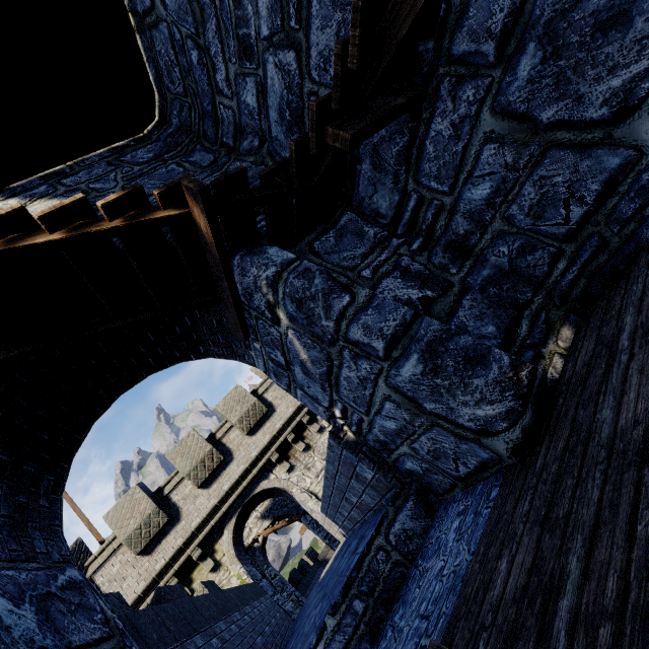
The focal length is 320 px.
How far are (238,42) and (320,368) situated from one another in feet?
11.3

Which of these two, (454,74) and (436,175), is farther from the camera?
(436,175)

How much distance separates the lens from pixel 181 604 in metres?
4.65

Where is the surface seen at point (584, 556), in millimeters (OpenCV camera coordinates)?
(977, 870, 1219)

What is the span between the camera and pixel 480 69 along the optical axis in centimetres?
230

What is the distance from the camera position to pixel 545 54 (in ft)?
6.76

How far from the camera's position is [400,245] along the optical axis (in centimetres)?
335

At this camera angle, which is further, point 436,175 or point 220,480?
point 220,480

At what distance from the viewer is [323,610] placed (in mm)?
3922

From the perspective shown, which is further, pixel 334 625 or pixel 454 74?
pixel 334 625

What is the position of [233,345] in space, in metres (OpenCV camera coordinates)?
(-1.26, 0.29, 4.49)

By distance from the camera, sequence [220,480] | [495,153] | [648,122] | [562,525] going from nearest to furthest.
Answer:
[562,525] → [648,122] → [495,153] → [220,480]

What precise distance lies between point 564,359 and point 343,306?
1833 mm

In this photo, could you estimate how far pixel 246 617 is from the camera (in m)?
6.71

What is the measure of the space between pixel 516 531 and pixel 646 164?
7.95 feet

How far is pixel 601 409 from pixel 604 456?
13.6 inches

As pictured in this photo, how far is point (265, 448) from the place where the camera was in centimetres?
1320

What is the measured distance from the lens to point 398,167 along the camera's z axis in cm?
315

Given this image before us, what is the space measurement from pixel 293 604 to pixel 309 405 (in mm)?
18080

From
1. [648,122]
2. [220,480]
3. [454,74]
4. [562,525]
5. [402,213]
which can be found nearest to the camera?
[562,525]

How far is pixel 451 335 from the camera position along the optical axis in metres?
2.43

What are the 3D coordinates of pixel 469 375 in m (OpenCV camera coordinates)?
(0.99, 0.35, 2.23)

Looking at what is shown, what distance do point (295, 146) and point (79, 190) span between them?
3069 millimetres
